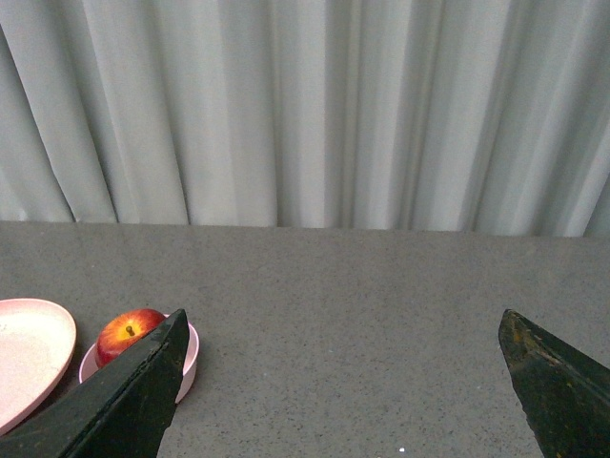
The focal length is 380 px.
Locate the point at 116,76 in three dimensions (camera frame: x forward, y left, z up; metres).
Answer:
(0.586, 0.294, 0.244)

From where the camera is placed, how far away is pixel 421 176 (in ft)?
2.342

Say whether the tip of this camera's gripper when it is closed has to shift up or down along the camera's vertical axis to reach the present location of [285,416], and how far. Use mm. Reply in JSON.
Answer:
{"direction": "down", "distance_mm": 167}

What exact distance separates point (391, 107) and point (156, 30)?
0.387m

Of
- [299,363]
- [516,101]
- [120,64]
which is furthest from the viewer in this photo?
[516,101]

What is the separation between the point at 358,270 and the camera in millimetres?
606

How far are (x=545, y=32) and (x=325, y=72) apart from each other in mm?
338

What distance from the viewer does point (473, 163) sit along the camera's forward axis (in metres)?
0.664

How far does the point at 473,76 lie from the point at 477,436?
50.8 centimetres

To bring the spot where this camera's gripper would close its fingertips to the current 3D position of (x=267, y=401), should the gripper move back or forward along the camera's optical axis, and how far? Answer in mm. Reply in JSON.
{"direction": "forward", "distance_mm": 306}

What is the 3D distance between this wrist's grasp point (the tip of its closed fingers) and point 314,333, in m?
0.403

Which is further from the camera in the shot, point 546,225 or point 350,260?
point 546,225

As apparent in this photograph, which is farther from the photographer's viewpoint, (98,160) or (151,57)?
(98,160)

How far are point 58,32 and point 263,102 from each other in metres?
0.328

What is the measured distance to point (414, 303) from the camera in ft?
1.762

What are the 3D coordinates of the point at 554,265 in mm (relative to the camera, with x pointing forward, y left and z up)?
(618, -408, -53)

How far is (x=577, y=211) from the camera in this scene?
687 millimetres

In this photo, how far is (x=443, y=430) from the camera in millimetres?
377

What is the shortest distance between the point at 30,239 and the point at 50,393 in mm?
399

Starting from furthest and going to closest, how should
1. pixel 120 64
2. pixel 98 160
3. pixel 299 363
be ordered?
pixel 98 160
pixel 120 64
pixel 299 363

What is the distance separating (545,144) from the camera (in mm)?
633

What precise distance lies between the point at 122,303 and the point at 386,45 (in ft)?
1.815

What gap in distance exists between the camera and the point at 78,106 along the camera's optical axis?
2.089 ft

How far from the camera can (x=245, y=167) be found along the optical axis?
0.675 metres

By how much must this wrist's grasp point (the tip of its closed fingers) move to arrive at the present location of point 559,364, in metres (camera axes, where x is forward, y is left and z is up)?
(-0.022, -0.045, -0.005)

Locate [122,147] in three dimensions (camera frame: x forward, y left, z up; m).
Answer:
(0.649, 0.315, 0.148)
